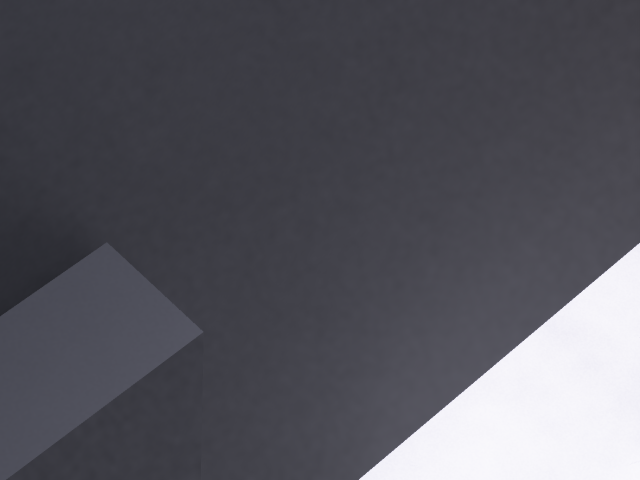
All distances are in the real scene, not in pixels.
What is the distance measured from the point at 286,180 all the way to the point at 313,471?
0.461ft

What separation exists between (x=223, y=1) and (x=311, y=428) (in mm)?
179

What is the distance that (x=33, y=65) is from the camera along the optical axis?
263mm

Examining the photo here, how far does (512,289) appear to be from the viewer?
0.494 meters

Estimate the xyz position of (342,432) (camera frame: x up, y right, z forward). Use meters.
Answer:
(-0.050, 0.006, 0.466)

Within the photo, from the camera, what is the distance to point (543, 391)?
62.8cm

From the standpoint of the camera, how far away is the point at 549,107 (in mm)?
427

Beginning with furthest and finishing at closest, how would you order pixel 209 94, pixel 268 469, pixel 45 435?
pixel 268 469 → pixel 209 94 → pixel 45 435

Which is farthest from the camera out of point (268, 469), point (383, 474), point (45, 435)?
point (383, 474)

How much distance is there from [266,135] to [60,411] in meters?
0.071

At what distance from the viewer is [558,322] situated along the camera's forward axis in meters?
0.646

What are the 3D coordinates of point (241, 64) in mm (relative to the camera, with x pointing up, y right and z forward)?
(30, -14, 307)

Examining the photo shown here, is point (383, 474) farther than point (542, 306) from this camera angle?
Yes

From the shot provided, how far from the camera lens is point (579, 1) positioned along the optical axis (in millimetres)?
399

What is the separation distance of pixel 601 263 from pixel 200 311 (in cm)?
21.4

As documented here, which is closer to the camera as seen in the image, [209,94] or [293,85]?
[209,94]

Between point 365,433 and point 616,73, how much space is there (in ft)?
0.385

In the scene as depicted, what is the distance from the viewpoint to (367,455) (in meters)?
0.493

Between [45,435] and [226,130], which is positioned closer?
[45,435]

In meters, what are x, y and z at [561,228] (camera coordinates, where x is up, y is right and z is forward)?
(0.003, 0.067, 0.492)

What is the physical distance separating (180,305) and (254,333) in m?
0.038

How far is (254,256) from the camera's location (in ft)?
1.180

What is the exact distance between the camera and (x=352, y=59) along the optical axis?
337 millimetres
